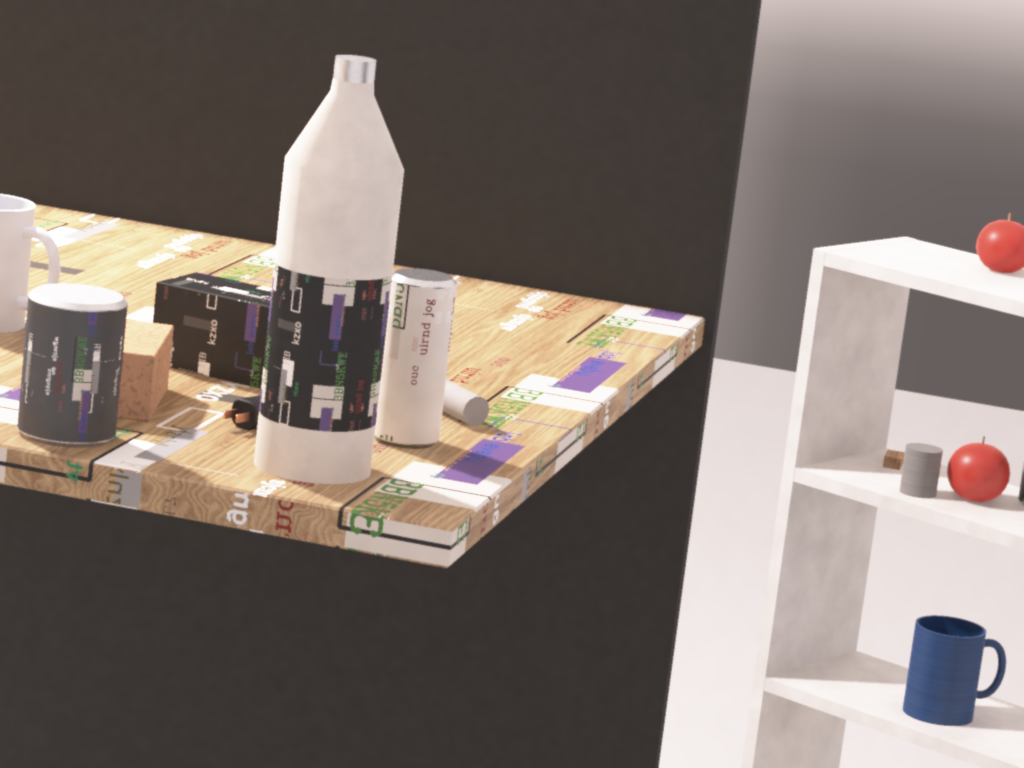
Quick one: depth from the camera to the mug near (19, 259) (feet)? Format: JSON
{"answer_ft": 9.2}

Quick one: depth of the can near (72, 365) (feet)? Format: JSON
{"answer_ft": 8.1}

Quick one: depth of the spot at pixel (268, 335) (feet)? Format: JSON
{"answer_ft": 8.1}

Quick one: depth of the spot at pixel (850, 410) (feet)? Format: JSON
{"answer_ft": 13.4}

